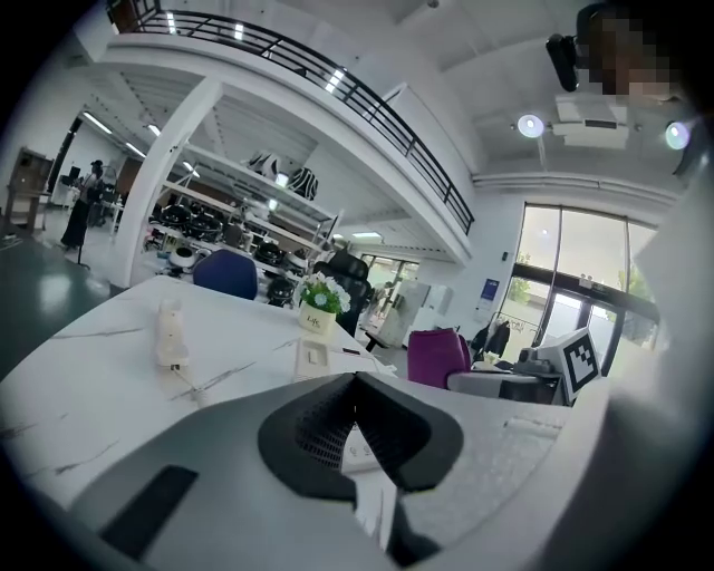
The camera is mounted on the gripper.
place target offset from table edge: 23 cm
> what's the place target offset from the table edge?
The place target offset is 23 cm from the table edge.
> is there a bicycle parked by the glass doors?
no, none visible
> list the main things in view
marble-look table, flower pot, white handset-like object, chairs, shelving, balcony railing, glass doors, black gripper jaws
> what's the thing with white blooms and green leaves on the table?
a potted flower plant
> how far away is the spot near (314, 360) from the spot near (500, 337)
12.2 ft.
